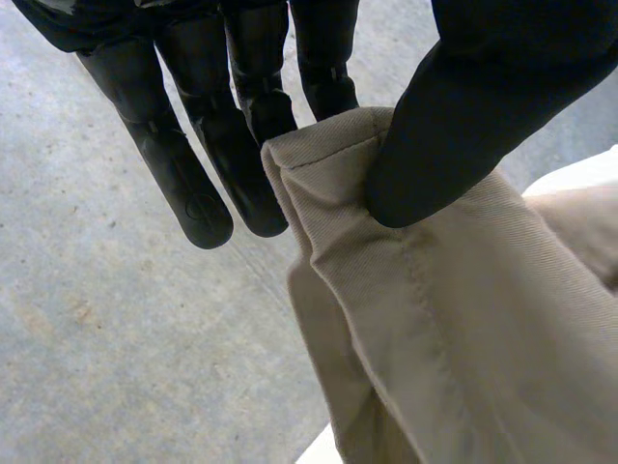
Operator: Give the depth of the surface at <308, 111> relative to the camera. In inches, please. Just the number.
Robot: 29.6
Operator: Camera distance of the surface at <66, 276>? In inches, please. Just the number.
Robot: 22.6
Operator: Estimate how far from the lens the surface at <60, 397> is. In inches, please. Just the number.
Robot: 21.4
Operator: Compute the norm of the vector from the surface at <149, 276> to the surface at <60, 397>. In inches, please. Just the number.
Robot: 8.2
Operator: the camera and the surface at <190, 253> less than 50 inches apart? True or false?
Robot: True.
